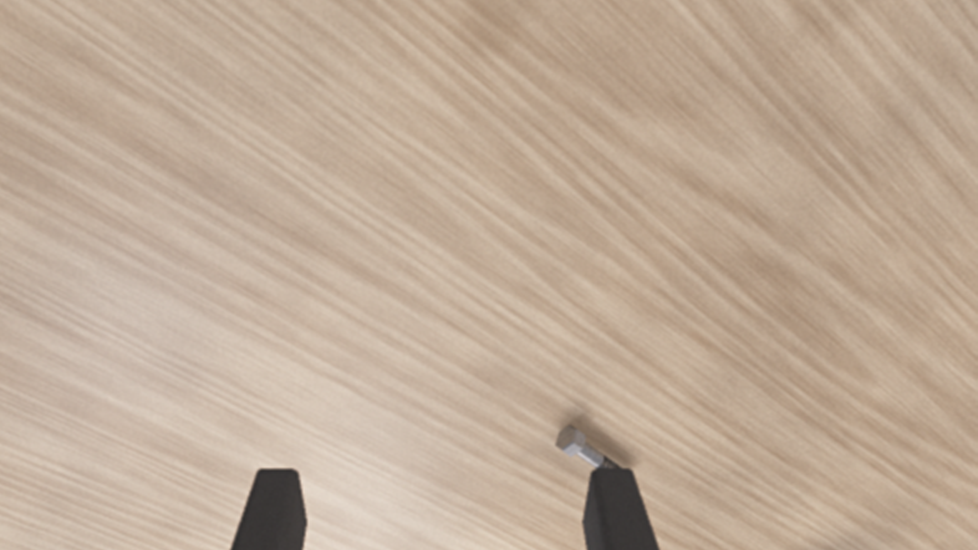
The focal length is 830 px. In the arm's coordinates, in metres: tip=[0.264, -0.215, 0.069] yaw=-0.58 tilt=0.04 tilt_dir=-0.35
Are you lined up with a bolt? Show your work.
Bolt: at (585, 450)
Where the gripper would land: (433, 272)
Offset right in the picture ≈ 0.036 m
Offset up in the picture ≈ -0.048 m
Picture right, in the arm's axes = (cos(yaw), sin(yaw)) = (cos(-0.58), sin(-0.58)) = (0.836, -0.548)
Picture up, in the arm's axes = (-sin(yaw), cos(yaw)) = (0.548, 0.836)
Move = offset right × picture right + offset up × picture up = 0.036 × (0.836, -0.548) + (-0.048) × (0.548, 0.836) = (0.004, -0.060) m
Goal = tip + move = (0.264, -0.215) + (0.004, -0.060) = (0.268, -0.275) m
Distance to move = √(0.004² + (-0.060)²) = 0.060 m
Lined up (within 0.02 m)? 0.060 ≥ 0.02, so no
